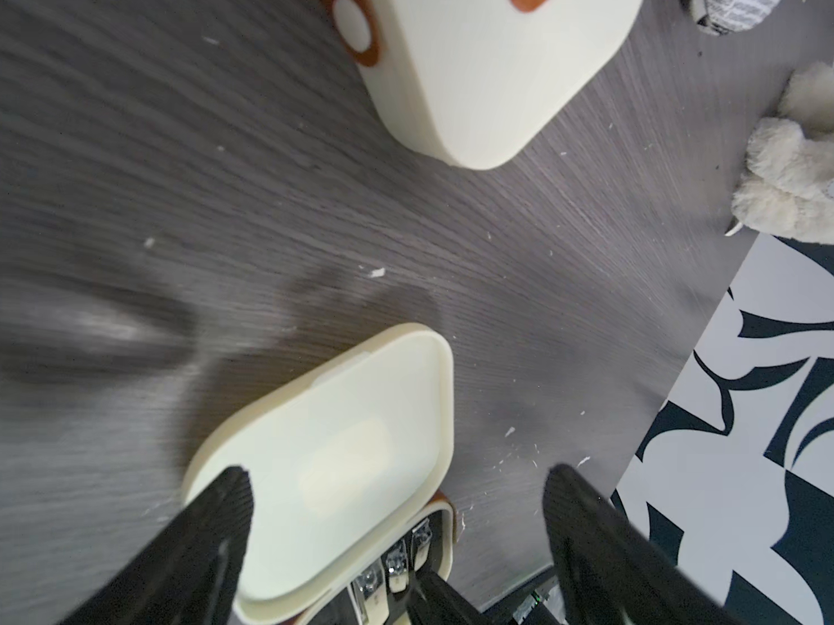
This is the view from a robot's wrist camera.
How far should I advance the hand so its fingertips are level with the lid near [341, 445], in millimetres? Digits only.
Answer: 43
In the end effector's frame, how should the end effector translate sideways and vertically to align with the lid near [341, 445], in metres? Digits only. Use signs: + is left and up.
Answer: (0.019, -0.036)
